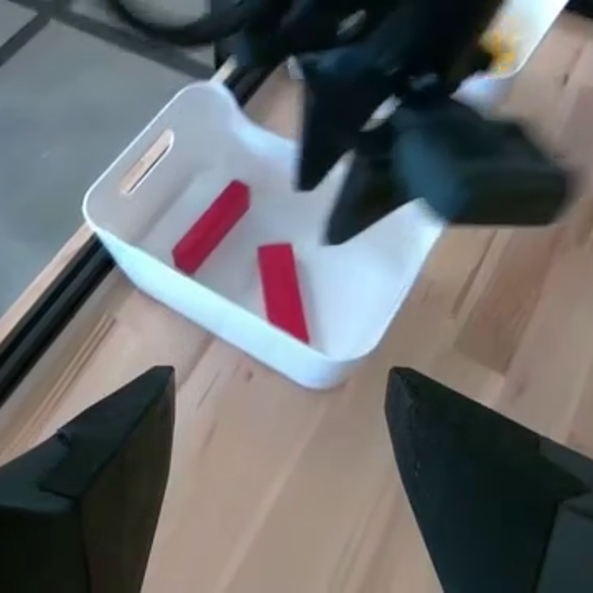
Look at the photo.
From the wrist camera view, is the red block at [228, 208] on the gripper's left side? yes
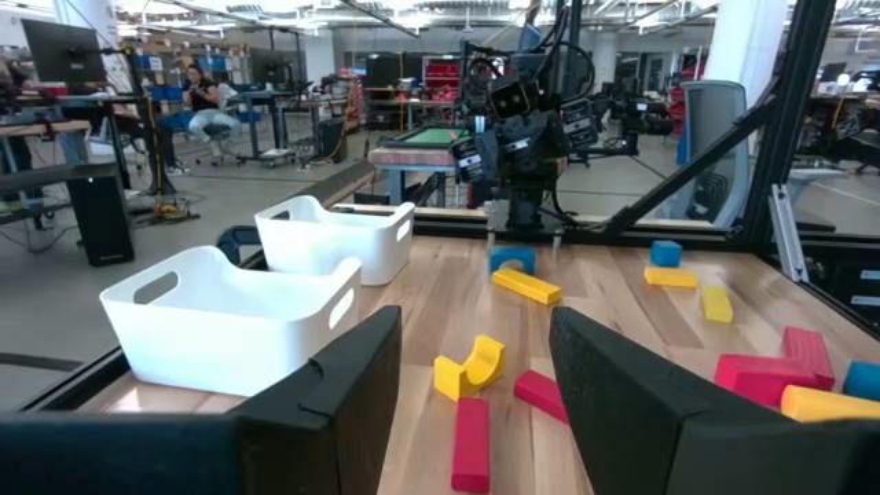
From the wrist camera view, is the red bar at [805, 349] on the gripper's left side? no
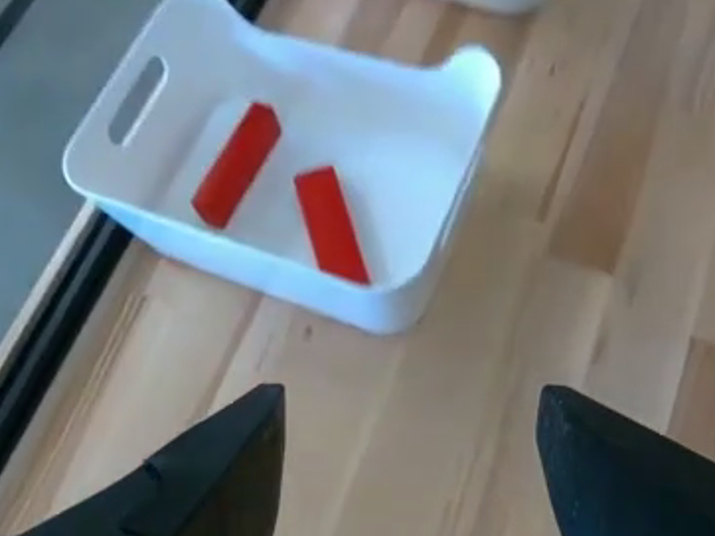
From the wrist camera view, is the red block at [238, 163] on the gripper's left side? yes
